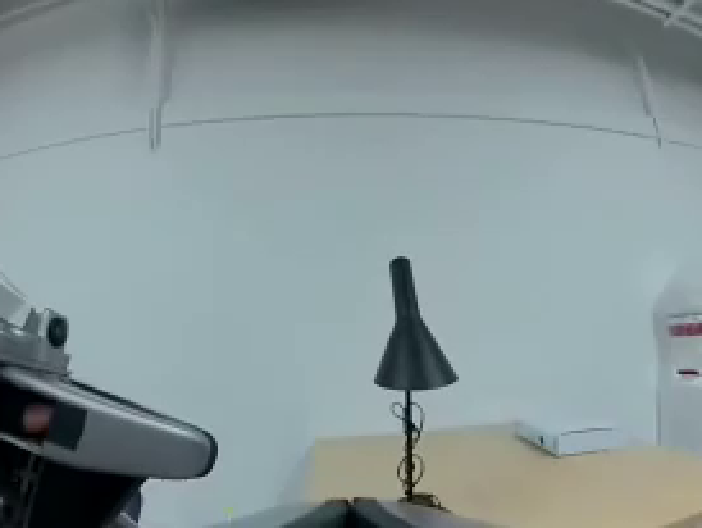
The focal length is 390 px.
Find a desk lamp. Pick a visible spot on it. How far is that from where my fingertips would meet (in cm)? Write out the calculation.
Where the fingertips would meet: pixel (336, 496), depth ~ 10.7 cm
Desk lamp: pixel (416, 365), depth ~ 62.8 cm
Forward = object depth - fingertip depth = 62.8 - 10.7 = 52.1 cm
Right of the fingertips ~ 9.8 cm
Down from the fingertips ~ 3.1 cm
Total distance = sqrt(forward**2 + right**2 + down**2) = sqrt(52.1**2 + 9.8**2 + 3.1**2) = 53.1 cm
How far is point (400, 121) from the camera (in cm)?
165.3
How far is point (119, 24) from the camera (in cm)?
160.1
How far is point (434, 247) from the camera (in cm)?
159.9
